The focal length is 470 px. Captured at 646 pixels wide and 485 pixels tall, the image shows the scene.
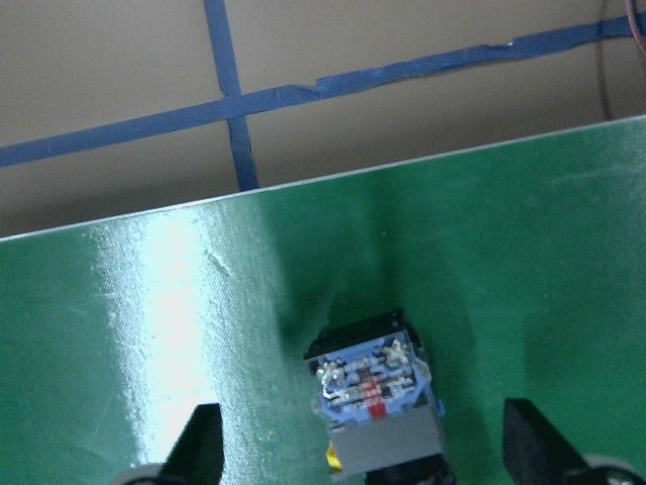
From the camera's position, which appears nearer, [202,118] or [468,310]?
[468,310]

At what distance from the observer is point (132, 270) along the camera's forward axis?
17.2 centimetres

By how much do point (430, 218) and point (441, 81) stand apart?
88mm

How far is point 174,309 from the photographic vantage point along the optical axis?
17.3cm

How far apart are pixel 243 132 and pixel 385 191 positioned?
9.8 cm

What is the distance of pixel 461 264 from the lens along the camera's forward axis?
0.524ft

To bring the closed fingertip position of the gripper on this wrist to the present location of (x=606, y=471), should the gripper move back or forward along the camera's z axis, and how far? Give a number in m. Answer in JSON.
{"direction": "back", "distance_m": 0.056}

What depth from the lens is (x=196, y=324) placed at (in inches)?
6.81

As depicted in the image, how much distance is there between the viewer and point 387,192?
157 mm

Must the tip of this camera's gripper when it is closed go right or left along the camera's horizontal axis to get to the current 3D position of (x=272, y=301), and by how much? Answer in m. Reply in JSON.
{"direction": "left", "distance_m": 0.031}

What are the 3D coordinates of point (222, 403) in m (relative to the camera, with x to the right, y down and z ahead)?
(-0.038, 0.060, 0.176)

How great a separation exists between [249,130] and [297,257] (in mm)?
90

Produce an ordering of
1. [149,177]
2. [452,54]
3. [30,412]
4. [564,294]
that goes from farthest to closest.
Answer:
[149,177] > [452,54] > [30,412] > [564,294]

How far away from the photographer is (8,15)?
0.230m

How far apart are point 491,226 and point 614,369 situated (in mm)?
65

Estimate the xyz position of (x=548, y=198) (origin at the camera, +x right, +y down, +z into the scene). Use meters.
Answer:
(0.073, -0.015, 0.153)

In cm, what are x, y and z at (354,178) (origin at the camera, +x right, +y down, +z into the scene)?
(1.0, -2.2, 15.7)

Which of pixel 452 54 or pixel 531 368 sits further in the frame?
pixel 452 54

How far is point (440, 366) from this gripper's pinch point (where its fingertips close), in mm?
33

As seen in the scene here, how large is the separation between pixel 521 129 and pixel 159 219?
0.162 metres

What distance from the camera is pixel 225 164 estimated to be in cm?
23.1

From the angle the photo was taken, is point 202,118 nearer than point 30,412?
No

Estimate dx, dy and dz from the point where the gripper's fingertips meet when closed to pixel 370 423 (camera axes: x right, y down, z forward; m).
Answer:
(0.003, 0.000, -0.009)

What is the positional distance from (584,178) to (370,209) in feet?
0.227

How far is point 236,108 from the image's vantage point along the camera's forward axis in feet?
0.740

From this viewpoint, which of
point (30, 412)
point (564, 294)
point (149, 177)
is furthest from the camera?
point (149, 177)

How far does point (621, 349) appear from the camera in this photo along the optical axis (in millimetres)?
157
